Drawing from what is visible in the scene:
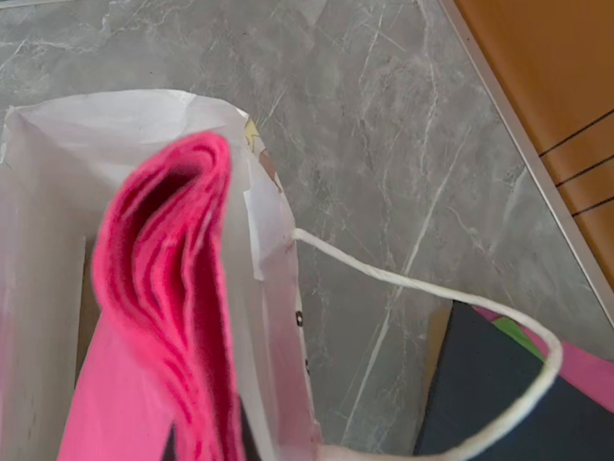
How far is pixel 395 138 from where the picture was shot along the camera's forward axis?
580 millimetres

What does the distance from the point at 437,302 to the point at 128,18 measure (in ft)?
1.451

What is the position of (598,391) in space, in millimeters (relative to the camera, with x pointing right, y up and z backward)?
(244, -122, -513)

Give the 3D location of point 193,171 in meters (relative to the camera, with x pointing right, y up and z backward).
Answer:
(-0.017, 0.008, -0.071)

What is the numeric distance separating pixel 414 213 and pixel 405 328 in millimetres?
115

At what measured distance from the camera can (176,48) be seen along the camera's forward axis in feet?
1.723

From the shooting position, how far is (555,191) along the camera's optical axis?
0.629 meters

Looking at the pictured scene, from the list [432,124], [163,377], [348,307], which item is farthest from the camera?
[432,124]

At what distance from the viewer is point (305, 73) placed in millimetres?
569

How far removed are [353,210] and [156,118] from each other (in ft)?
1.090

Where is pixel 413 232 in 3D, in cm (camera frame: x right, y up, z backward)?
(10.5, 0.3, -55.0)

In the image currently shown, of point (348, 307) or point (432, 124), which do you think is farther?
point (432, 124)

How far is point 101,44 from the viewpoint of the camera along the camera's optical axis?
49.8cm

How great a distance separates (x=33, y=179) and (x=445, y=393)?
0.345m

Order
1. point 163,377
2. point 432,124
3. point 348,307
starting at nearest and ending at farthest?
point 163,377, point 348,307, point 432,124

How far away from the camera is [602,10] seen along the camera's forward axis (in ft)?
1.785

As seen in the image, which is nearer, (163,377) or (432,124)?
(163,377)

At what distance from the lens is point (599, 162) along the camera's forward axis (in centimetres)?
60.0

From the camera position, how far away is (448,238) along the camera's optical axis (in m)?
0.561

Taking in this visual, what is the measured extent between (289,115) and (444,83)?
0.208 metres

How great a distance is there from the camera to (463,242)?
1.857 ft

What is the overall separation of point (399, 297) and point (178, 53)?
1.116ft
